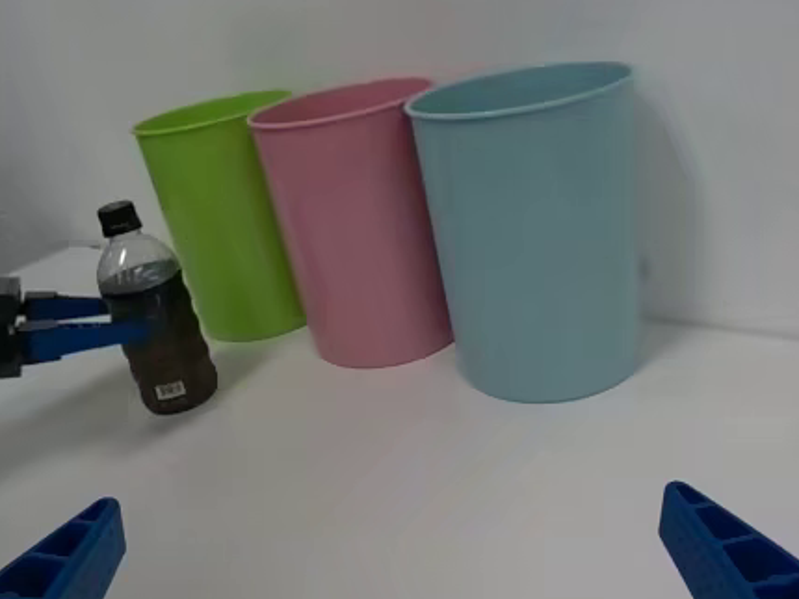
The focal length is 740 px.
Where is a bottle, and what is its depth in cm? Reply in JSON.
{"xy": [173, 367], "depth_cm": 58.6}
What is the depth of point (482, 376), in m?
0.532
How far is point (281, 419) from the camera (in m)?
0.569
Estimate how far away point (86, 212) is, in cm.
103.1
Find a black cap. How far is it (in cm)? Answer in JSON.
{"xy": [112, 218], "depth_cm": 55.3}
